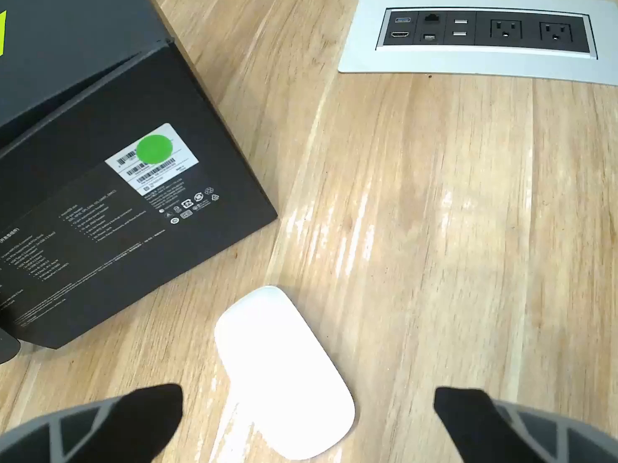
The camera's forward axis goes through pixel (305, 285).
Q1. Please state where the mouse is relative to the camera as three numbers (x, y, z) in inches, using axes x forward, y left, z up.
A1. (9.6, 0.3, -2.6)

